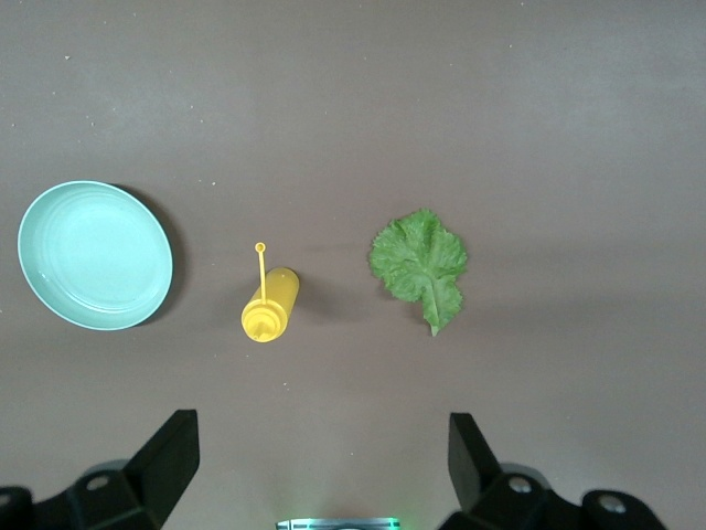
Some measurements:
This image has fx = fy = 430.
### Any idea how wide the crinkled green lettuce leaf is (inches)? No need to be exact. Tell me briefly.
About 6 inches.

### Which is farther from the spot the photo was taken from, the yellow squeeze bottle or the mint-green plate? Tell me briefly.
The mint-green plate, by depth.

